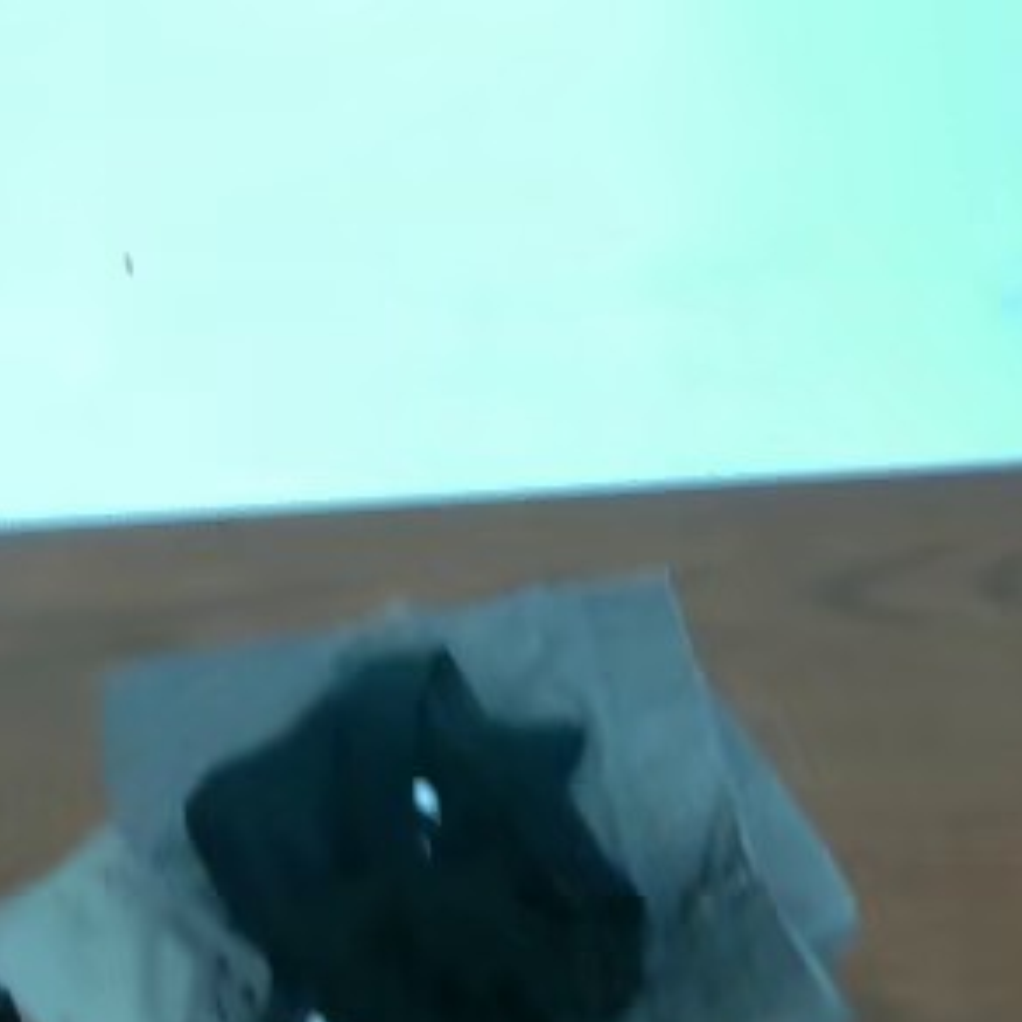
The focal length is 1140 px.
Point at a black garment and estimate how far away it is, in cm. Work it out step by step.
Pixel: (439, 922)
Edge pixels: (256, 947), (573, 807)
Span in the image = √((573 − 256)² + (947 − 807)²) = 347 px
Physical span ≈ 12.4 cm
Depth = focal length × physical span / span in the image = 1140 × 12.4 / 347 = 40.7 cm
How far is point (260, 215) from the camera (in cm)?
56.8
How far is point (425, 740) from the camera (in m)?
0.448
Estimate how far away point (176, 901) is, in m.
0.424
